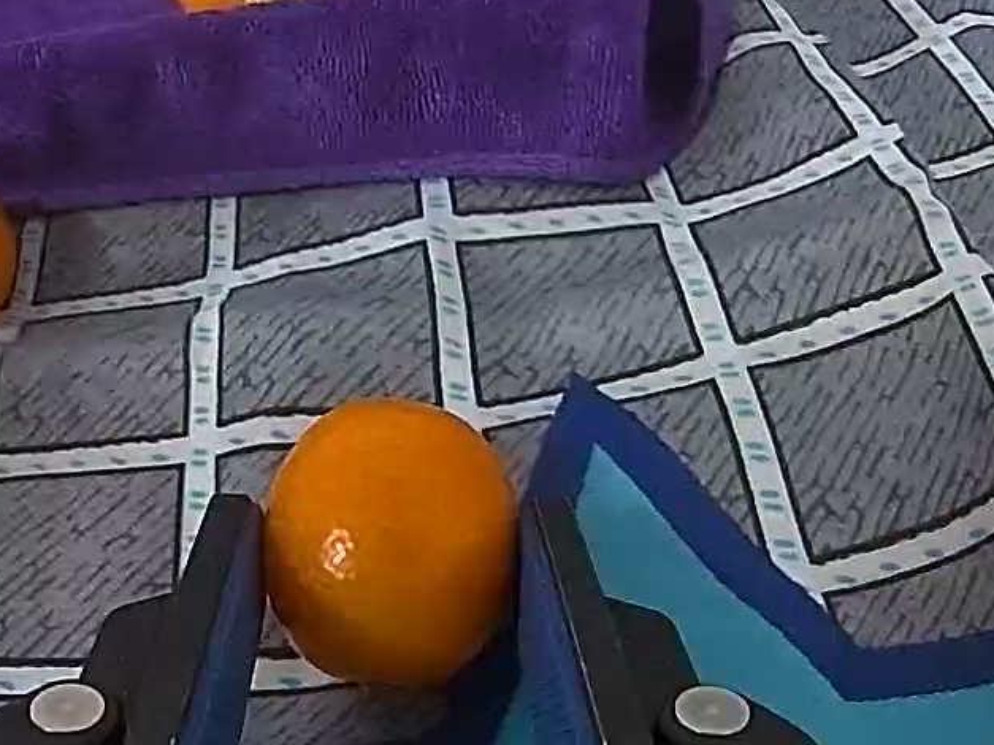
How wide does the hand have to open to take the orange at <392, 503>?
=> 2.8 cm.
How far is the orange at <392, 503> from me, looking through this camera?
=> 10.6 cm.
